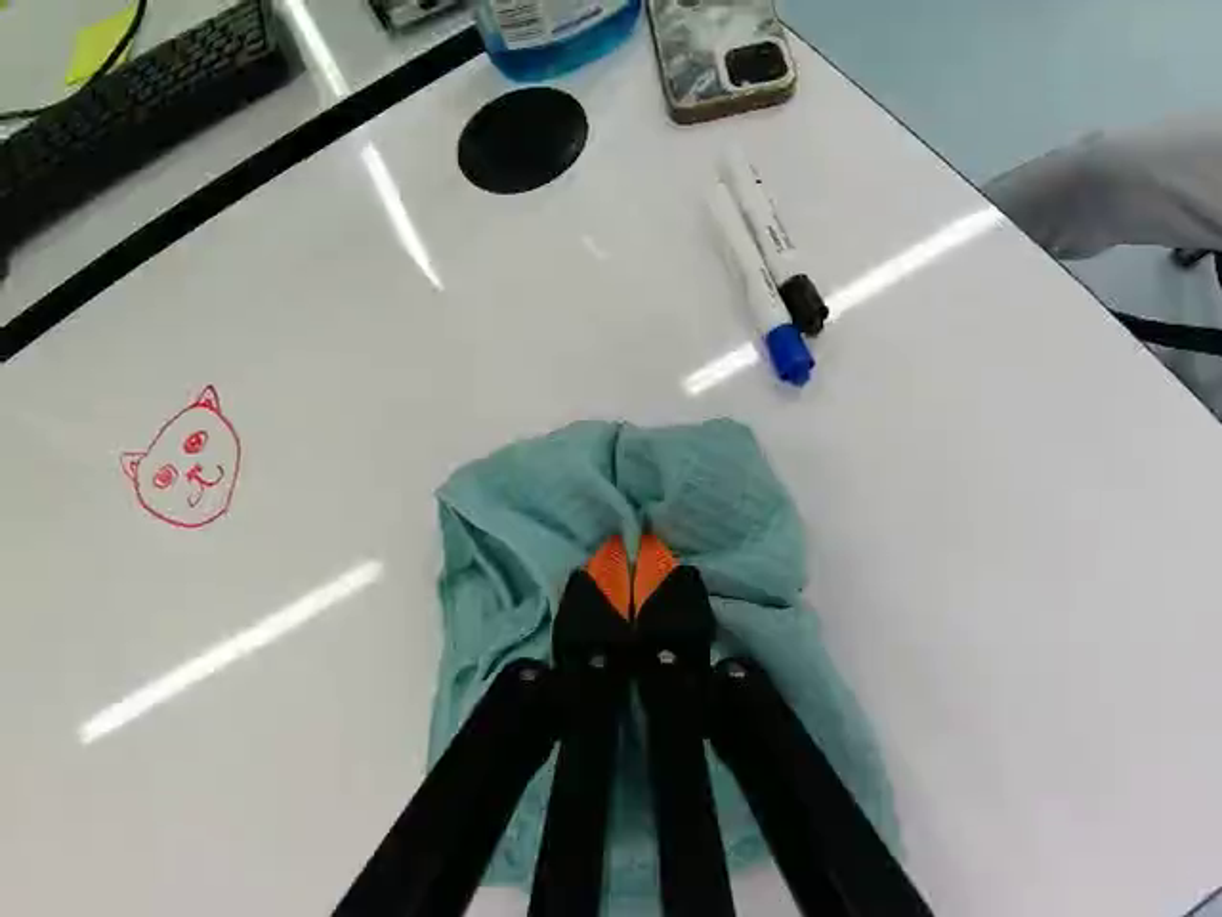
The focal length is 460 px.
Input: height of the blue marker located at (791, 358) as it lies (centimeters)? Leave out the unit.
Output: 1.6
